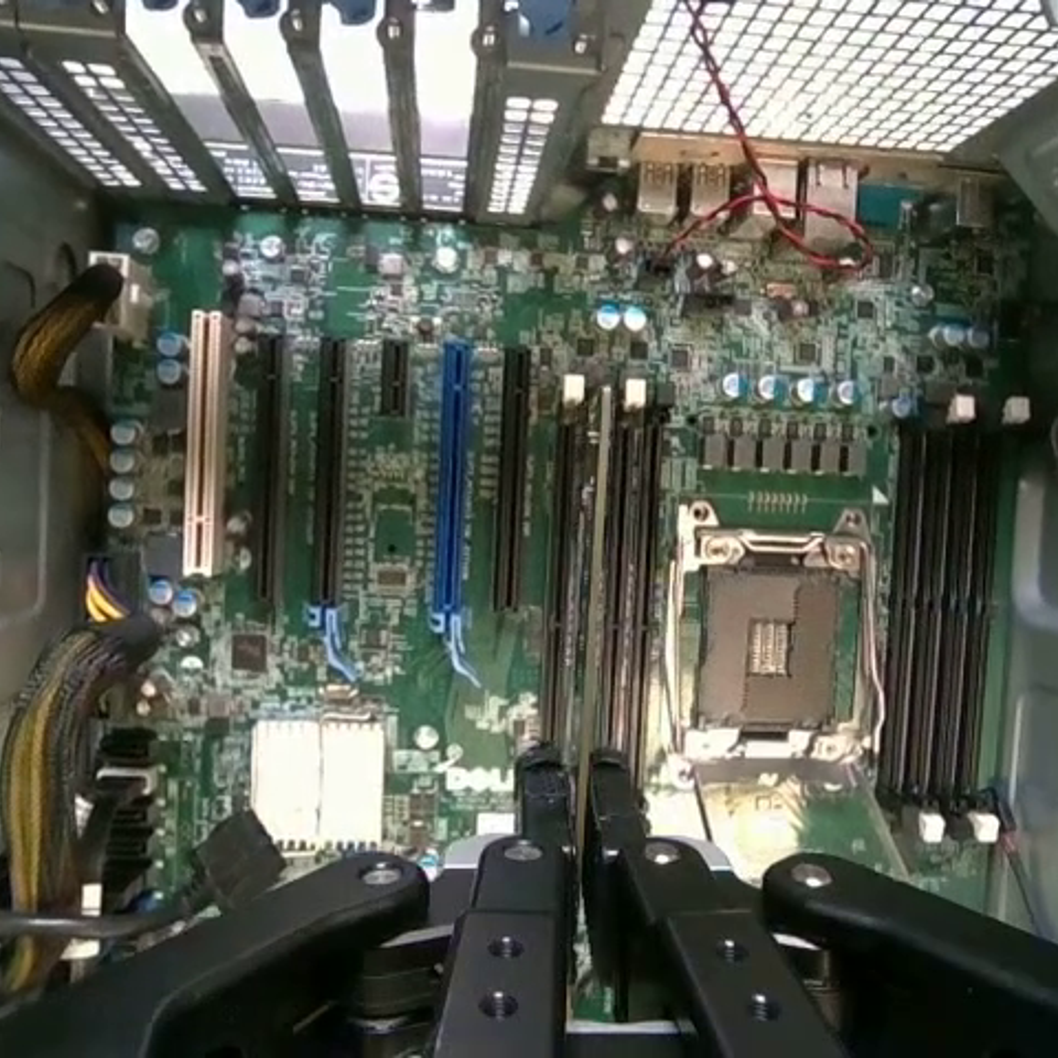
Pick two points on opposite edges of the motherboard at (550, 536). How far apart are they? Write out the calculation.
True span ≈ 27.6 cm
Opposite edges: (107, 546), (893, 530)
Span in the image = √((893 - 107)² + (546 - 530)²) = 786 px
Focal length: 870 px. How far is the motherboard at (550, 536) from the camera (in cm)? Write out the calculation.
Distance from the camera = focal length × true span / span in the image = 870 × 27.6 / 786 = 30.5 cm
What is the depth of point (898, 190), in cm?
29.5
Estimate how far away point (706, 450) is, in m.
0.301
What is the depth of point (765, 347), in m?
0.306
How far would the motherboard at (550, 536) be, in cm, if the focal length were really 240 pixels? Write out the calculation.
Distance from the camera = focal length × true span / span in the image = 240 × 27.6 / 786 = 8.4 cm
